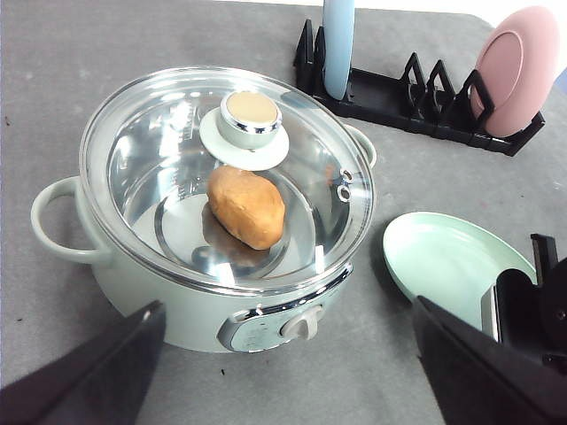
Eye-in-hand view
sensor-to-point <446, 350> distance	102 millimetres
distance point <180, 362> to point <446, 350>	315 millimetres
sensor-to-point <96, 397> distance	87 millimetres
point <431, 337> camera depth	111 millimetres
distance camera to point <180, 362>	364 millimetres
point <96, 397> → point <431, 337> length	84 millimetres
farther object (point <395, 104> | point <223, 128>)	point <395, 104>
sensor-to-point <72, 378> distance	81 millimetres
